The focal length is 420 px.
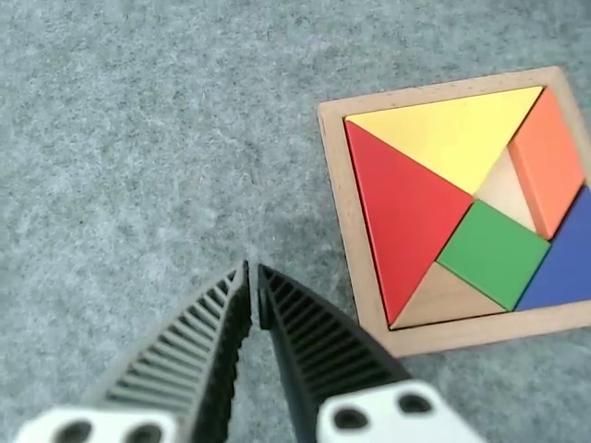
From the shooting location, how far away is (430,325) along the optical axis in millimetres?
167

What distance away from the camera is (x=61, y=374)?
0.537ft

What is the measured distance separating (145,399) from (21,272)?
12.8 centimetres

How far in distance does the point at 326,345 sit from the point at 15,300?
0.143 metres

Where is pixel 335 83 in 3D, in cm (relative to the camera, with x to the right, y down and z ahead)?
(2.2, -6.3, 19.3)

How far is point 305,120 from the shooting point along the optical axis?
0.620ft

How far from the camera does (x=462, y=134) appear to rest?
184 mm

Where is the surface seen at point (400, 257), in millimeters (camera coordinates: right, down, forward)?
(46, 15, 172)

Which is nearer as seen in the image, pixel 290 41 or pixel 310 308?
pixel 310 308

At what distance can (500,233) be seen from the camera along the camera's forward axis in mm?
174

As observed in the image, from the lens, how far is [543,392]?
16.6 centimetres

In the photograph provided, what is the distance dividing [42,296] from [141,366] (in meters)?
0.111

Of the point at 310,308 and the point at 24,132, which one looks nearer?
the point at 310,308

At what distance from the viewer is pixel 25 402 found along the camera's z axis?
16.1 centimetres

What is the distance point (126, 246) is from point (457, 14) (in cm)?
18.7

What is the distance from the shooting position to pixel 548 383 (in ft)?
0.546

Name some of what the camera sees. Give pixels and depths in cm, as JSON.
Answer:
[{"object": "square wooden tray", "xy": [333, 175], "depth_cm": 18.0}]
